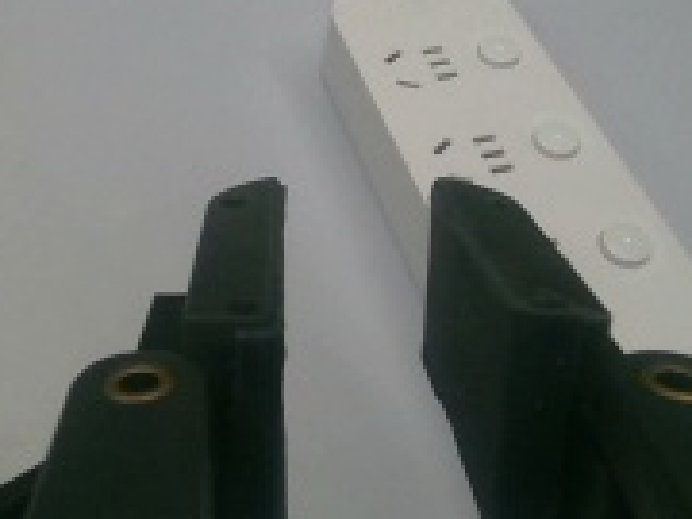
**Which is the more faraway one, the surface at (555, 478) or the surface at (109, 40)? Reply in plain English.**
I'd go with the surface at (109, 40).

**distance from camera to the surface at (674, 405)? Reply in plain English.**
Maybe 0.069 m.

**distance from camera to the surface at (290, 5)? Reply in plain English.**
I'd say 0.336 m.

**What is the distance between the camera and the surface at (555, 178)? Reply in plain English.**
Around 0.259 m.

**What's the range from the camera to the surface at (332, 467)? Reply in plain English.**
0.233 m or so.

